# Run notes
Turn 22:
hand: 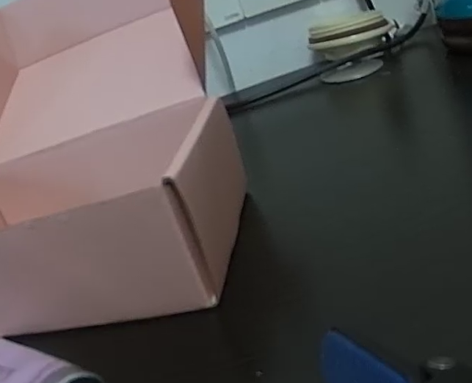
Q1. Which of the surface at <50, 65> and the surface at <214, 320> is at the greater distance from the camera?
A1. the surface at <50, 65>

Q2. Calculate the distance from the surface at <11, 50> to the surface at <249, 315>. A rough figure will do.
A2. 31 centimeters

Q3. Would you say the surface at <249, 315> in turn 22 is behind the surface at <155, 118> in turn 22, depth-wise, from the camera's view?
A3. nope

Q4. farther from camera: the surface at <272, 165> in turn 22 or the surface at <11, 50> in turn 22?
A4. the surface at <11, 50> in turn 22

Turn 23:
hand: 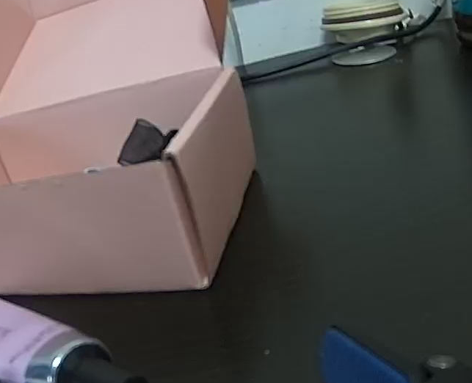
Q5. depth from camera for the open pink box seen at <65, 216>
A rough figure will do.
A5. 21 centimeters

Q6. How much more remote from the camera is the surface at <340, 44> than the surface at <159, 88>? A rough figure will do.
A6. 23 centimeters

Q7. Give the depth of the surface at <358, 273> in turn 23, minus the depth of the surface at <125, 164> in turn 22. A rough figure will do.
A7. -12 centimeters

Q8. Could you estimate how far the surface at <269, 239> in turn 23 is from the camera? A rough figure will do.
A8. 24 centimeters

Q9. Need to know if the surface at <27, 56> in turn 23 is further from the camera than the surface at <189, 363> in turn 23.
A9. yep

